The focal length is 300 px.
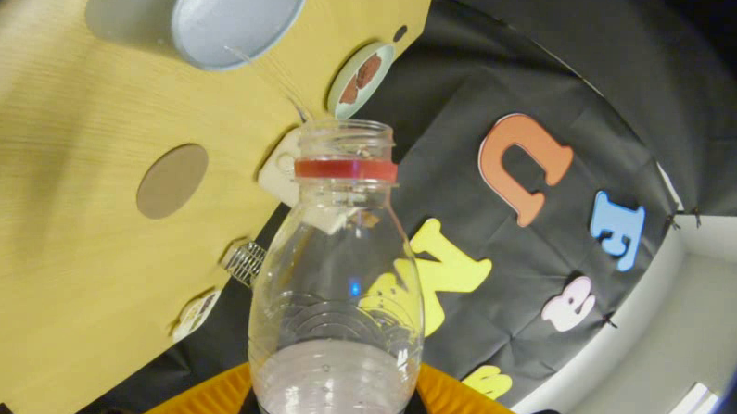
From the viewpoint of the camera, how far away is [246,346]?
2.743ft

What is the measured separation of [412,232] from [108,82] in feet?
2.474

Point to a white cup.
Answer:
(213, 5)

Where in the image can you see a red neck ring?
(346, 169)

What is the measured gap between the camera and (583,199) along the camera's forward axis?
0.832 meters

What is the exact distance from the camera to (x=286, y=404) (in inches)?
3.02

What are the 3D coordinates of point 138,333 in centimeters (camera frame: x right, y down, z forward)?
(-38.3, 23.4, 35.7)

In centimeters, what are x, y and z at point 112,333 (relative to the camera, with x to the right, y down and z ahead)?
(-35.6, 19.3, 27.4)

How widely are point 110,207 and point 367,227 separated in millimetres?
242

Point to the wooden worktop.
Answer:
(36, 269)

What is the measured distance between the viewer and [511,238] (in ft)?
2.730

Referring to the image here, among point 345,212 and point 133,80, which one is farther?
point 133,80

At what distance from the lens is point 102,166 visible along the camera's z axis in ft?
0.526

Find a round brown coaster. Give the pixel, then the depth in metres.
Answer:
(172, 181), 0.267 metres

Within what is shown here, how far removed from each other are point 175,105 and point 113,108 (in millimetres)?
65

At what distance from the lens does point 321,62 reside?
0.395 meters

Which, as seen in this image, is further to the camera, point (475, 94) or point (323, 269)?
point (475, 94)

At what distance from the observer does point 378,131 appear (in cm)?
9.2

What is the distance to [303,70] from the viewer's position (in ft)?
1.214

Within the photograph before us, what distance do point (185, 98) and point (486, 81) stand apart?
0.788 metres

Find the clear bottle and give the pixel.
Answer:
(336, 306)
